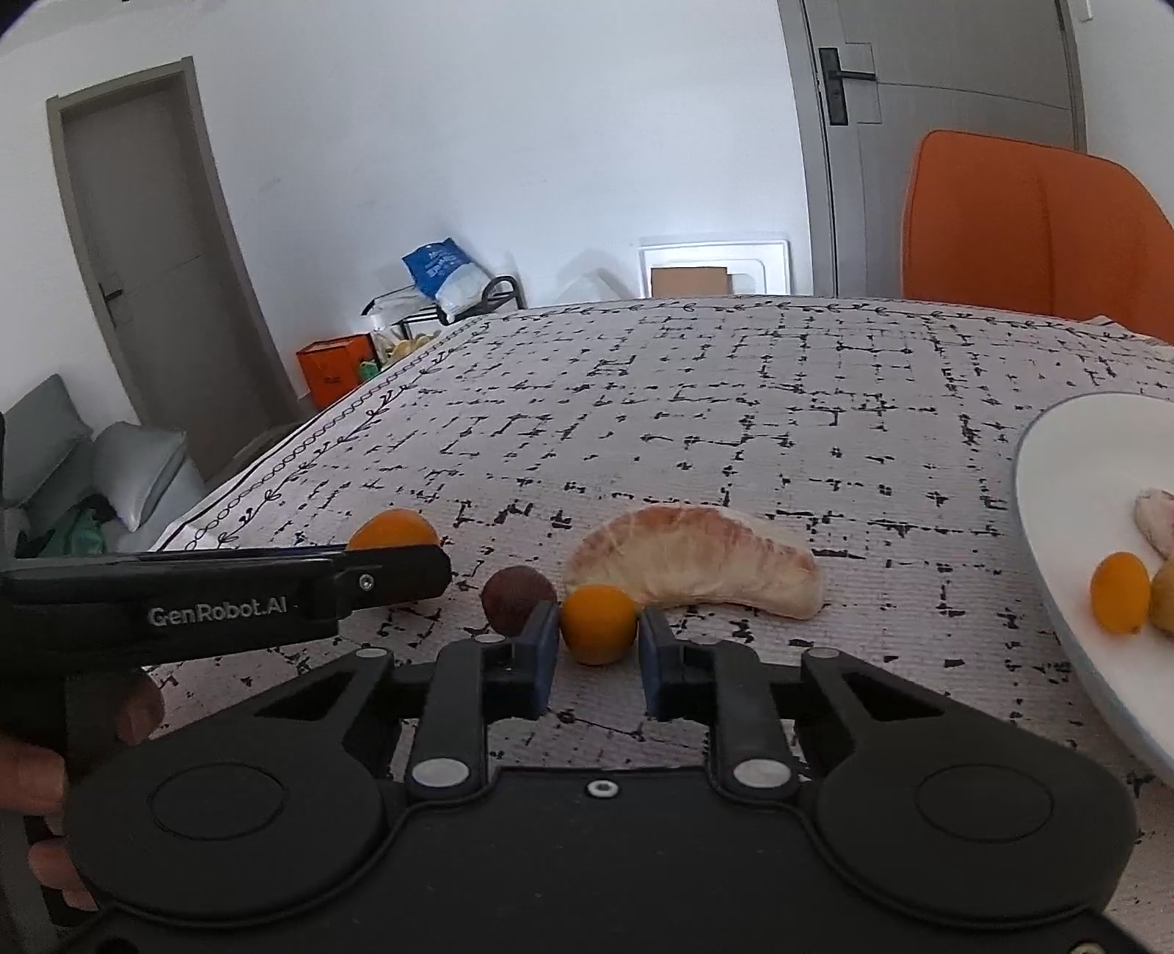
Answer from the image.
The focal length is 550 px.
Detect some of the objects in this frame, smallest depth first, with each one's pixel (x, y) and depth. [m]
peeled citrus segment: [660, 555]; 0.179 m
brown cardboard box: [698, 281]; 1.551 m
blue plastic bag: [442, 271]; 1.706 m
orange cardboard box: [330, 368]; 2.188 m

